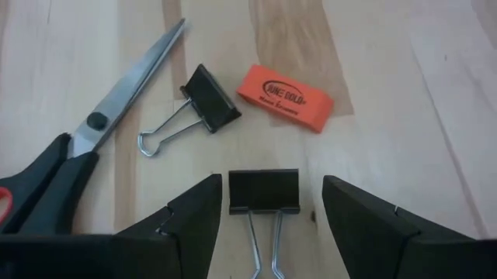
- Does the straight-line distance between the gripper's fingertips and the orange eraser exceed 9.3cm?
- no
- With the black binder clip as the fixed target, is the orange eraser moved down or up in the image?
- down
